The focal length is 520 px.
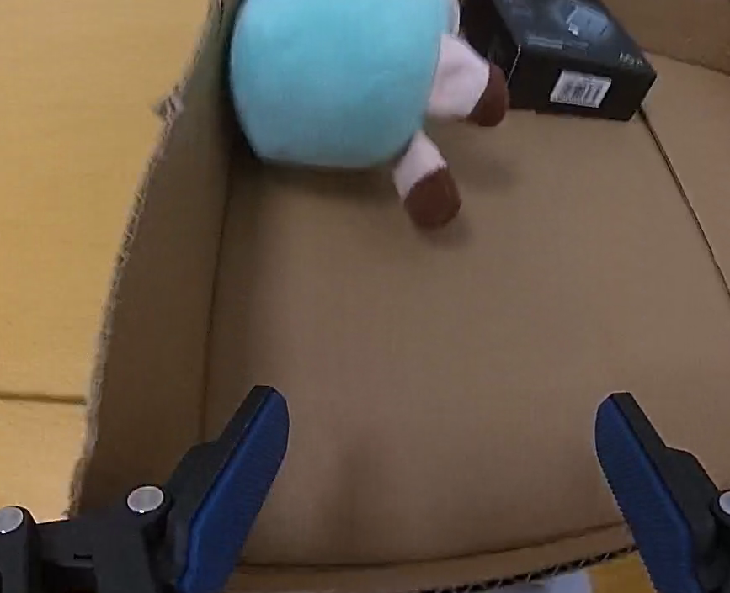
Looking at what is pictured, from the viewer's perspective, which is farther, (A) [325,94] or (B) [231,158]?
(B) [231,158]

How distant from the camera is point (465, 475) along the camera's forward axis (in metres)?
0.180

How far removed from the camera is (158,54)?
0.294 m

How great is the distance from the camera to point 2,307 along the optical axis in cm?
19.9

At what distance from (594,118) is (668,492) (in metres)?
0.277

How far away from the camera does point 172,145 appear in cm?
14.7

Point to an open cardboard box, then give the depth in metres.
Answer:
(142,212), 0.128 metres

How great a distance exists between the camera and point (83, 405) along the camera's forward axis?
0.184 metres

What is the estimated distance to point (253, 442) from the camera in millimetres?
105

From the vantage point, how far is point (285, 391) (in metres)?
0.192

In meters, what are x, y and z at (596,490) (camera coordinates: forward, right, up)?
(0.178, 0.088, -0.078)

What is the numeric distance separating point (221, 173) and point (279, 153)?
2.7 centimetres

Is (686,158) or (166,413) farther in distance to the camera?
(686,158)

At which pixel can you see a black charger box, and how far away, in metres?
[564,61], 0.255 metres

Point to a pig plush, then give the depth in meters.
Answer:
[336,61], 0.182 meters

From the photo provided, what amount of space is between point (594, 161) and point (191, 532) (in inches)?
10.85

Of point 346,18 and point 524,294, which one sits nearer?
point 346,18

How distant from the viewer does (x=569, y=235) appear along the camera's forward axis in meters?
0.239

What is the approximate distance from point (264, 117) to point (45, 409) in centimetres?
15.1

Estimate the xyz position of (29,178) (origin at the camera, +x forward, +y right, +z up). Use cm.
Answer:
(23.6, -18.7, 5.9)
